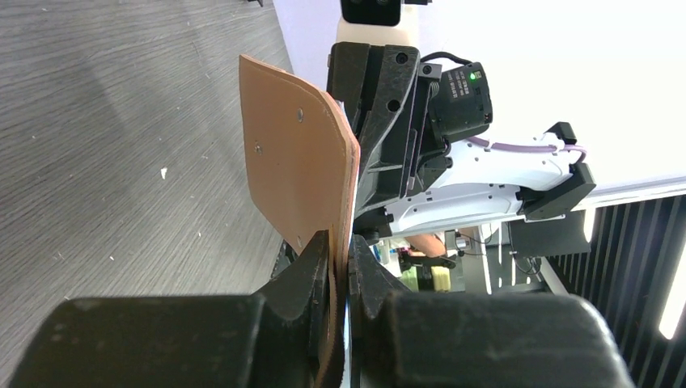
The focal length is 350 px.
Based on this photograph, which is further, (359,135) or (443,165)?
(443,165)

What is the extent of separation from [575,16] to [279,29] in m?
0.582

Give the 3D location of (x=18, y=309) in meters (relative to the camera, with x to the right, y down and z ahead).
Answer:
(-0.148, 0.052, 0.158)

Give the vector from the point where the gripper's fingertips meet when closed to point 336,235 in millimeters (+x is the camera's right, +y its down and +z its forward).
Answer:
(1, -4, -29)

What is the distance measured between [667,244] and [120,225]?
381.7 cm

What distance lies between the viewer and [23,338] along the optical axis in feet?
0.521

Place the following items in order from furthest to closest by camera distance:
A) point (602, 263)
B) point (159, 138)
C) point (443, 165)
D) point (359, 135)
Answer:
point (602, 263), point (443, 165), point (159, 138), point (359, 135)

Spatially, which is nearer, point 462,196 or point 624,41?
point 462,196

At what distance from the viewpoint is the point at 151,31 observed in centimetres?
28.7

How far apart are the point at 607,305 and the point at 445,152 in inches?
175.71

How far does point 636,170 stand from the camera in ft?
2.803

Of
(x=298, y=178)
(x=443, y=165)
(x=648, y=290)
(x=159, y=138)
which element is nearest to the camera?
(x=298, y=178)

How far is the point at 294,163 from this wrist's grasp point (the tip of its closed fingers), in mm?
40

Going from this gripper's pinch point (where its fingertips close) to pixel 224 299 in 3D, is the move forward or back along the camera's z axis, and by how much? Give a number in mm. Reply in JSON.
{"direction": "back", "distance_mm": 115}

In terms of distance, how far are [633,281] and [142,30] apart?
168.20 inches

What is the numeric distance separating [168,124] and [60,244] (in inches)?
5.39

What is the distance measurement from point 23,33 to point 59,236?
0.109m

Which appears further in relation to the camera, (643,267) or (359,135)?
(643,267)

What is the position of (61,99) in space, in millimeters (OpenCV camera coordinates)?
(-161, -54, 198)

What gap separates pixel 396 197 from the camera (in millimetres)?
237

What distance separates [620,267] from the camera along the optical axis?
3448mm

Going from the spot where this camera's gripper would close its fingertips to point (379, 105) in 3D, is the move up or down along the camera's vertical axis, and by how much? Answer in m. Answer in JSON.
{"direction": "up", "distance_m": 0.073}

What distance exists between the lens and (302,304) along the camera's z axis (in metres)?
0.072

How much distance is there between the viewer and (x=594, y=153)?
32.77 inches

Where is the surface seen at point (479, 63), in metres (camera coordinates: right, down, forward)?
(0.117, -0.113, 0.300)

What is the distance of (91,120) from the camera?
0.705 feet

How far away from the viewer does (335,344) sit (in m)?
0.099
